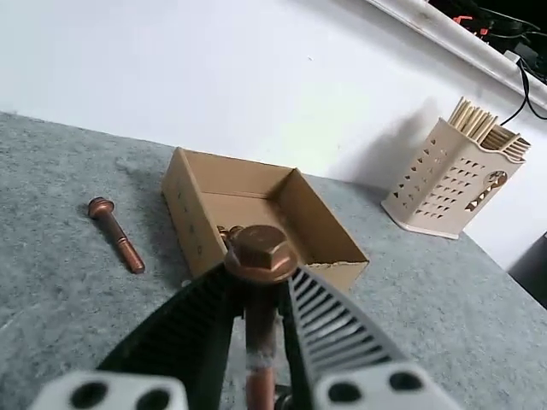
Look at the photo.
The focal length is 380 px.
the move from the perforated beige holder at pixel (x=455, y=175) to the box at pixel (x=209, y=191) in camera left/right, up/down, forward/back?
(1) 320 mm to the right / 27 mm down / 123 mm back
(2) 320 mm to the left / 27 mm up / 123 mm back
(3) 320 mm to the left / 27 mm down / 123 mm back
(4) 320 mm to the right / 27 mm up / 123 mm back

(3) 320 mm to the left / 27 mm down / 123 mm back

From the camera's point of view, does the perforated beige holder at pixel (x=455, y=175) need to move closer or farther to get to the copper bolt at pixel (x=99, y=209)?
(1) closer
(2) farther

(1) closer

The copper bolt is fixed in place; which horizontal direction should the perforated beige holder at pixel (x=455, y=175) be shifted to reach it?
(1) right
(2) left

(2) left

